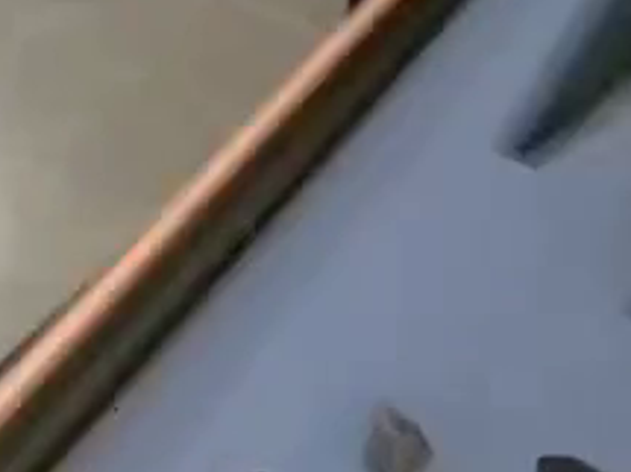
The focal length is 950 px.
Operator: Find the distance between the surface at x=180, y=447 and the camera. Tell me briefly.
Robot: 30.7 cm or so.
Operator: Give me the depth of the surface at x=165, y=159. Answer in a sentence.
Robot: I'd say 146.5 cm.
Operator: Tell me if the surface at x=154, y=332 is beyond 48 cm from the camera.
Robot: no
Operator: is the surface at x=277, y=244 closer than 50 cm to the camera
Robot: yes
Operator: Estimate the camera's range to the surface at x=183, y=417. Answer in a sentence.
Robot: The depth is 31.4 cm.
